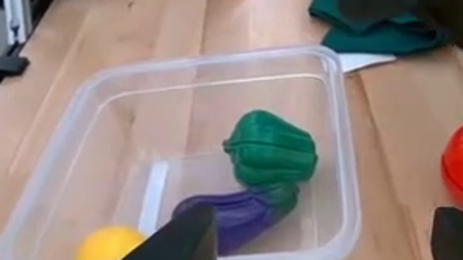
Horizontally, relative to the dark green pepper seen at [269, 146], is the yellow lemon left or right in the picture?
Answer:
left
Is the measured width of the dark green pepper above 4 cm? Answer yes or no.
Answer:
yes
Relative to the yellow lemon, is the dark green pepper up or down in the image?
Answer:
up
